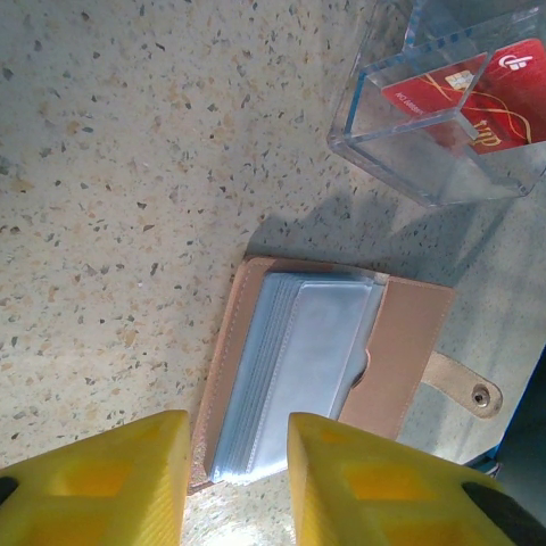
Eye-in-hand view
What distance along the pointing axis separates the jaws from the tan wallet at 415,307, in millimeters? About 143 mm
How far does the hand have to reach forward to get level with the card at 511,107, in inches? About 4.9 in
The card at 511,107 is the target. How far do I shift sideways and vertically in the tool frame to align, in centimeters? 11.0 cm right / 5.2 cm up
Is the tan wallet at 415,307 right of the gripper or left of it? Right
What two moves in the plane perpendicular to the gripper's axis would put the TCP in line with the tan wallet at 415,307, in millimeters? 98 mm right / 56 mm down
